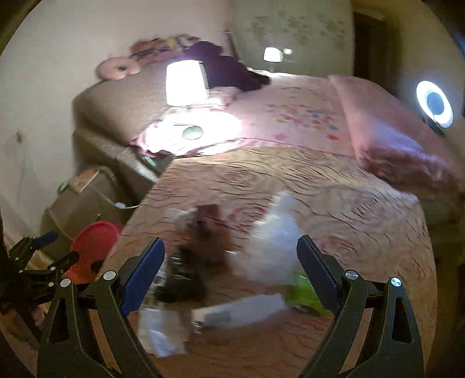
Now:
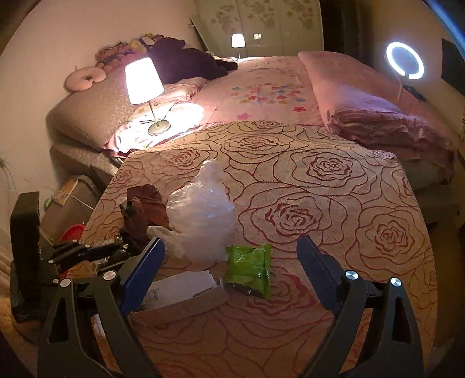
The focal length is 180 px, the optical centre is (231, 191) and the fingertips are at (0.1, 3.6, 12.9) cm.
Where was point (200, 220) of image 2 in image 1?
[281, 249]
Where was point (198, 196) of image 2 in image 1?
[278, 227]
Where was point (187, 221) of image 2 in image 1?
[271, 250]
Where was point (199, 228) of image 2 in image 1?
[281, 258]
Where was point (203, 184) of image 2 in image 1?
[282, 216]
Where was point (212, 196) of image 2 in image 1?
[290, 228]
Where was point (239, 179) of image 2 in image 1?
[297, 209]
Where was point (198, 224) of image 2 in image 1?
[281, 253]
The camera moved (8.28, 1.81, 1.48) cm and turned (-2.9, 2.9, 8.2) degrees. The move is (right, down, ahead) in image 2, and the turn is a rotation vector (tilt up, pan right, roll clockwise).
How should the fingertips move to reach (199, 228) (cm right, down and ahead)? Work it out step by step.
Same point in image 1: (281, 258)
Lens distortion: small
With the camera's turn undone = (281, 258) rotated by (2.9, -2.9, -8.2) degrees = (279, 240)
Parallax in x = 279 − 199 = 80 px
Pixels from centre = 279 − 231 = 48 px
Depth = (focal length × move right − pixels from centre × move ahead) ÷ parallax = (180 × 8.28 − 48 × 1.48) ÷ 80 = (1490.4 − 71.04) ÷ 80 = 1419.36 ÷ 80 = 17.7 cm
Right of the camera = (x − centre x) × depth ÷ focal length = (199 − 231) × 17.7 ÷ 180 = -3.1 cm
Down from the camera = (y − centre y) × depth ÷ focal length = (228 − 191) × 17.7 ÷ 180 = 3.6 cm
From the fingertips = (right, down, depth) − fingertips = (-3.1, 3.6, 17.7) − (0.1, 3.6, 12.9) = (-3.2, 0.0, 4.8) cm
Between the fingers? no
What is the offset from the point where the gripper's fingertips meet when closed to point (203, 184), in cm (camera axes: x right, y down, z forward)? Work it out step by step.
Same point in image 1: (282, 216)
Lens distortion: small
With the camera's turn undone = (282, 216) rotated by (2.9, -2.9, -8.2) degrees = (274, 200)
Parallax in x = 274 − 203 = 71 px
Pixels from centre = 274 − 231 = 43 px
Depth = (focal length × move right − pixels from centre × move ahead) ÷ parallax = (180 × 8.28 − 43 × 1.48) ÷ 71 = (1490.4 − 63.64) ÷ 71 = 1426.76 ÷ 71 = 20.1 cm
Right of the camera = (x − centre x) × depth ÷ focal length = (203 − 231) × 20.1 ÷ 180 = -3.1 cm
Down from the camera = (y − centre y) × depth ÷ focal length = (184 − 191) × 20.1 ÷ 180 = -0.8 cm
From the fingertips = (right, down, depth) − fingertips = (-3.1, -0.8, 20.1) − (0.1, 3.6, 12.9) = (-3.2, -4.4, 7.2) cm
Between the fingers? no
